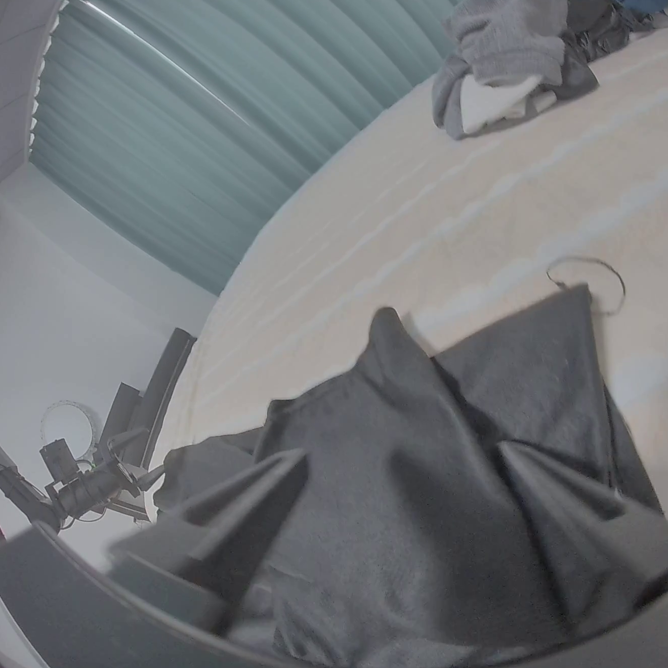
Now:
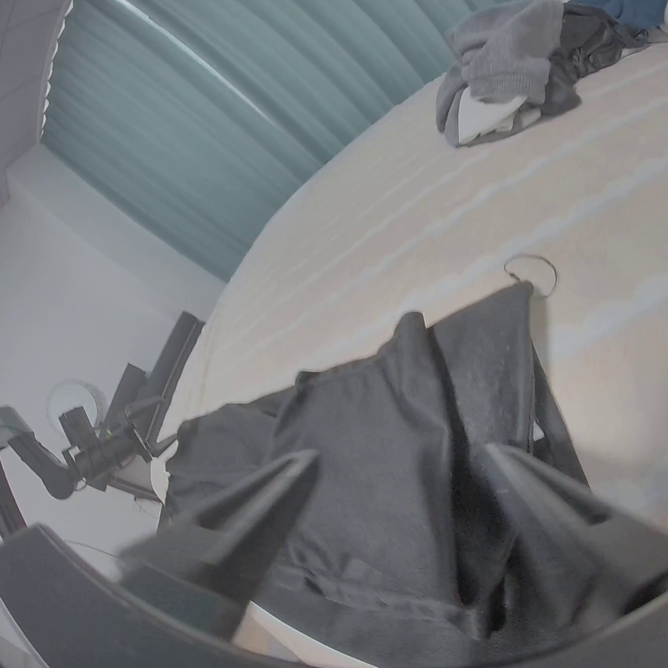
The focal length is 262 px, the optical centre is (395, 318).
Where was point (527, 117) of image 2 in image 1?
[540, 102]
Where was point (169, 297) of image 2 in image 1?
[162, 314]
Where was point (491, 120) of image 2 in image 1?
[500, 106]
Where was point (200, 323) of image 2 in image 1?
[192, 339]
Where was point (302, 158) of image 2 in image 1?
[294, 169]
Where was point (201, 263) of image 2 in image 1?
[193, 278]
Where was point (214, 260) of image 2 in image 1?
[208, 276]
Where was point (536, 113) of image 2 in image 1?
[550, 97]
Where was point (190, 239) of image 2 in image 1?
[181, 254]
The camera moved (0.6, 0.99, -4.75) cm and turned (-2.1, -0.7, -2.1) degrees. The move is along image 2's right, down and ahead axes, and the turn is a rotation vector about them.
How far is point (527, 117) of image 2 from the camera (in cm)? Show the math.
Same point in image 1: (540, 102)
Lens distortion: too large to triangulate
Depth: about 22.5 cm
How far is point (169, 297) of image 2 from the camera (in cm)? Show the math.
Same point in image 1: (162, 314)
Lens distortion: too large to triangulate
Depth: about 184.5 cm
